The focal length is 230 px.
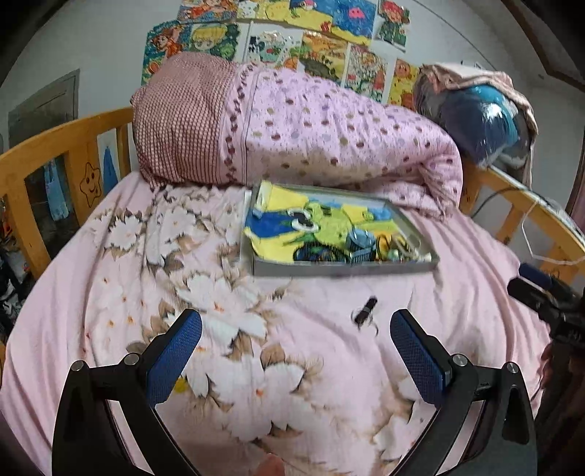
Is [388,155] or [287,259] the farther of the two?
[388,155]

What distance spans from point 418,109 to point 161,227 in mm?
1070

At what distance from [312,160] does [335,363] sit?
1.309ft

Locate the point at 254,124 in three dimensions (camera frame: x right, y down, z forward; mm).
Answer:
(-84, -264, 430)

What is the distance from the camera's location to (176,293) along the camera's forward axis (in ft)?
0.834

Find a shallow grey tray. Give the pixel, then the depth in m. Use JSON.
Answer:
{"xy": [340, 269], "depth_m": 0.324}

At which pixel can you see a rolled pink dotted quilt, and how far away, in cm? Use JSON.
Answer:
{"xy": [311, 136], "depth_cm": 43.7}

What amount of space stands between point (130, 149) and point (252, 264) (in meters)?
0.590

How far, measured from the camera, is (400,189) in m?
0.574

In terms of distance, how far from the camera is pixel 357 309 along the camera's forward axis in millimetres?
290

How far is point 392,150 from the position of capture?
0.459 meters

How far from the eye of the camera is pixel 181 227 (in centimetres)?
37.2

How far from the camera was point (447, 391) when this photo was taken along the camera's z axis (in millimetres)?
50

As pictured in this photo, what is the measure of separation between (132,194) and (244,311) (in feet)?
1.295

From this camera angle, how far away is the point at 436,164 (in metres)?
0.501

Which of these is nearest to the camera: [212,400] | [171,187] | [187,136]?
[212,400]

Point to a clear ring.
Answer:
[366,313]

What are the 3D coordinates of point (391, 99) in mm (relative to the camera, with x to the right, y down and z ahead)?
(602, -905, 1072)

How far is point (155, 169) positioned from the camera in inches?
16.80

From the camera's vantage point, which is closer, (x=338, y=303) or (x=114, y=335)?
(x=114, y=335)
